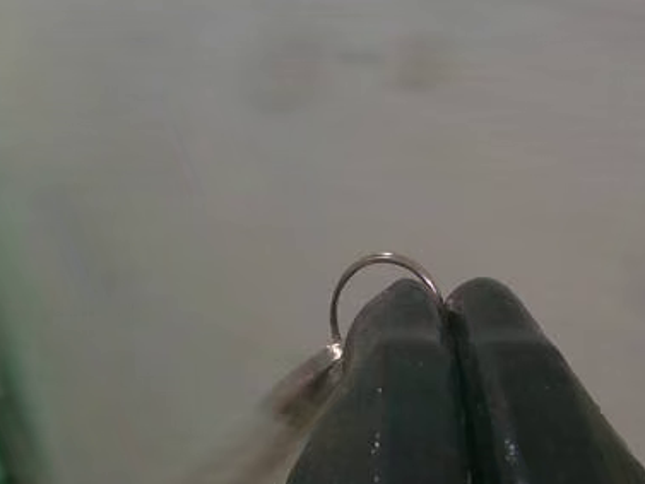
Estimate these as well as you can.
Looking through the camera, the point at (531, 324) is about 0.080 metres away.
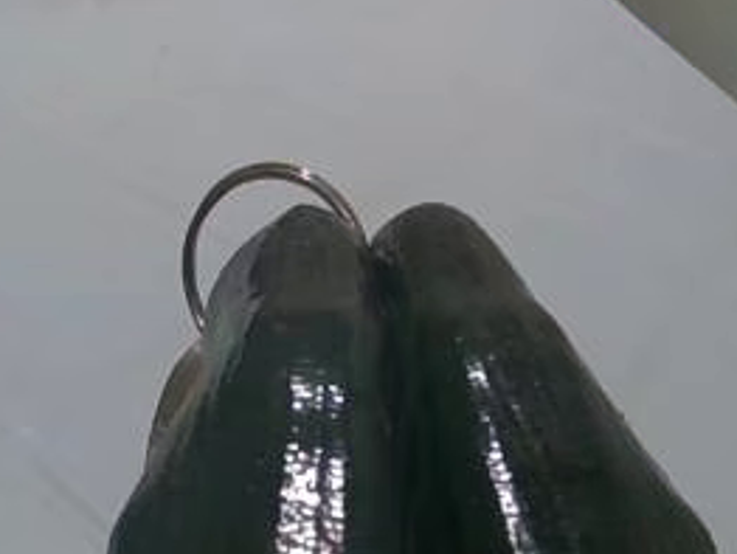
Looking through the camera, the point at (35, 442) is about 0.271 metres away.
